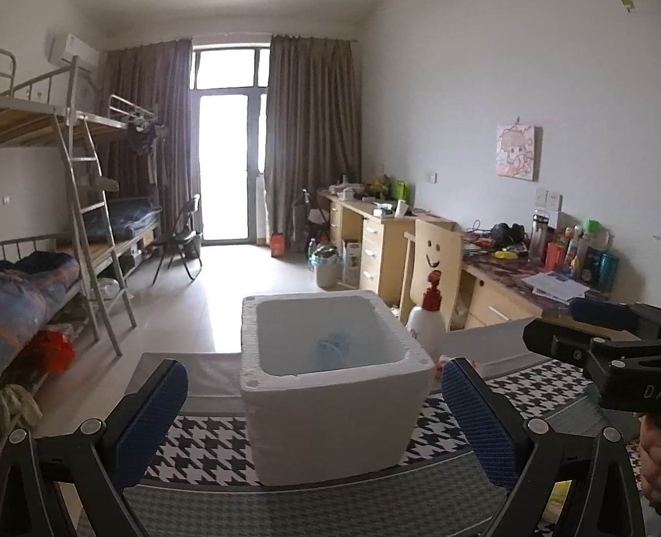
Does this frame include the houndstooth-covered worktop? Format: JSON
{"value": true}
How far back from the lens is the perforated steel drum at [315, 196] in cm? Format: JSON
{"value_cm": null}
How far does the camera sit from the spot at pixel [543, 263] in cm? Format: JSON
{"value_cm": 114.8}
